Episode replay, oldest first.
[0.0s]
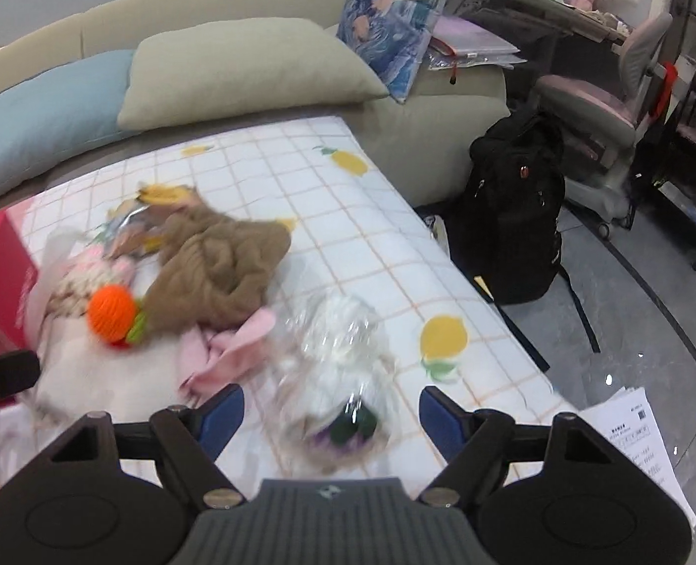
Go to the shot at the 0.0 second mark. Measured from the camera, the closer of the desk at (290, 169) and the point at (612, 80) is the desk at (290, 169).
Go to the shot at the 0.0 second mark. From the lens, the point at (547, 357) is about 762mm away.
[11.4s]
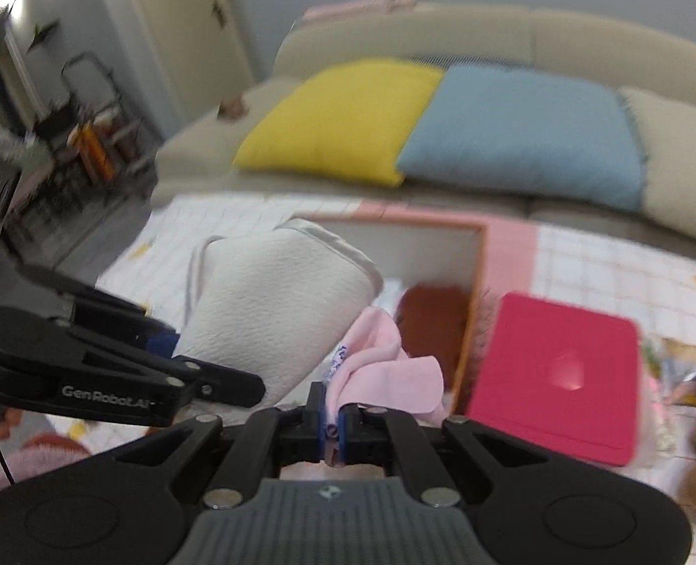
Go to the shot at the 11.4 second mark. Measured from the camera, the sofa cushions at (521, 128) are 515mm away.
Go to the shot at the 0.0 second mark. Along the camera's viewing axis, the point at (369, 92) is 591mm out.
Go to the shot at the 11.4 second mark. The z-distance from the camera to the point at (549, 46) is 829mm.
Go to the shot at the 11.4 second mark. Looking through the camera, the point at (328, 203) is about 646mm away.
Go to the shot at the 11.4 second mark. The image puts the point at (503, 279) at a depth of 434mm.
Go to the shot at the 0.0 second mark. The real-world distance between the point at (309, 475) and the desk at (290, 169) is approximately 360mm.
